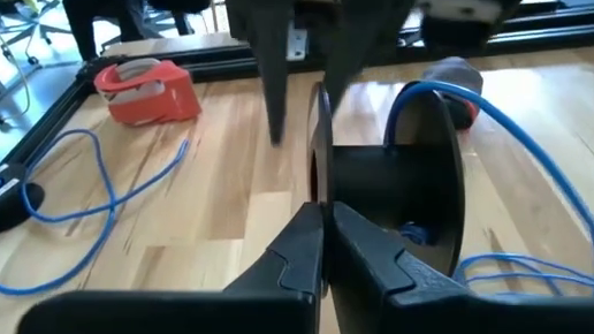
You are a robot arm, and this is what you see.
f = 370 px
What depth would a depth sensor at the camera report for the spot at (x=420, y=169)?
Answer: In this image, the depth of the spot at (x=420, y=169) is roughly 140 mm.
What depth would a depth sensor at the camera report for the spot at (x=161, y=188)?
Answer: In this image, the depth of the spot at (x=161, y=188) is roughly 382 mm.
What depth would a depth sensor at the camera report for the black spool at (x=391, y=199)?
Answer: In this image, the depth of the black spool at (x=391, y=199) is roughly 138 mm.
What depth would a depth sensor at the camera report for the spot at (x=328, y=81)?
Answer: In this image, the depth of the spot at (x=328, y=81) is roughly 160 mm.
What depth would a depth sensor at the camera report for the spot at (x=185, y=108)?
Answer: In this image, the depth of the spot at (x=185, y=108) is roughly 458 mm.
